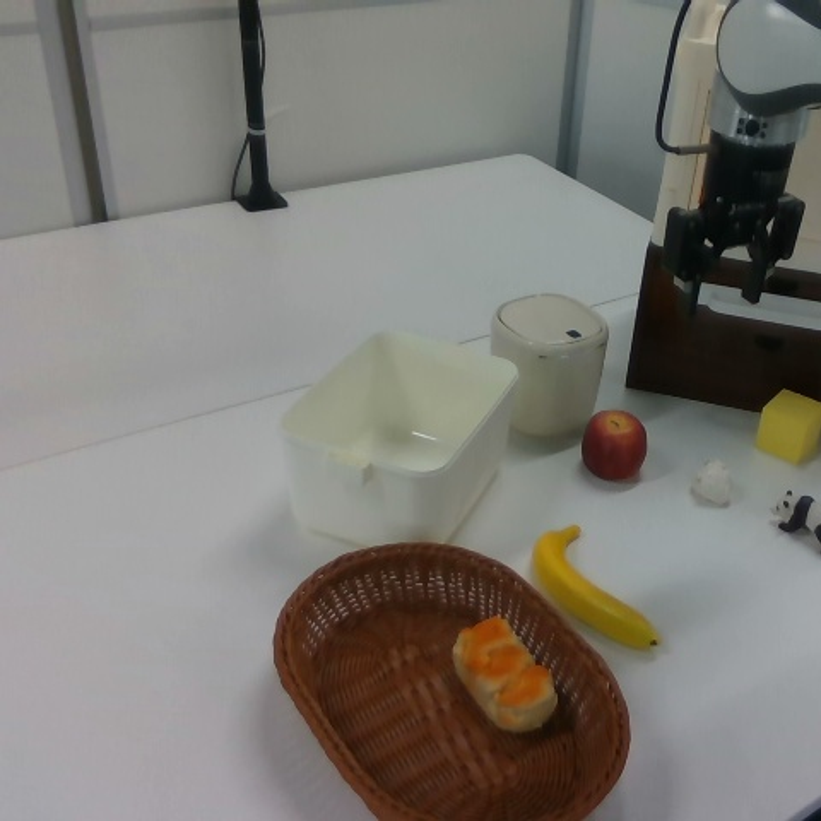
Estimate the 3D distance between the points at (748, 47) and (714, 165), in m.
0.191
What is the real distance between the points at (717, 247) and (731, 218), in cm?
2.9
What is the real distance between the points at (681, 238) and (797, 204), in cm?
13.0
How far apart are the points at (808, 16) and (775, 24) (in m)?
0.023
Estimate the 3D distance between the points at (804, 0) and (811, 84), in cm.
5.6
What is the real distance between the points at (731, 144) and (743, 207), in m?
0.059
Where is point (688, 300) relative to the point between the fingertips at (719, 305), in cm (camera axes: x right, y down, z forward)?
-3.4, -0.2, -3.2
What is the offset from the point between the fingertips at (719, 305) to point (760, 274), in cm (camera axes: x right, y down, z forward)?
3.9, -2.9, -0.5
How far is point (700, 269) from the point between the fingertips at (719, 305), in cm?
6.5
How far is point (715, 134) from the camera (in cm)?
93.4
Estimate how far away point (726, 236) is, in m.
0.948
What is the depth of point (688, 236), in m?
0.933
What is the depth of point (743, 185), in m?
0.911
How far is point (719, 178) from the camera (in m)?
0.920
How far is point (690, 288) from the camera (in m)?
0.975
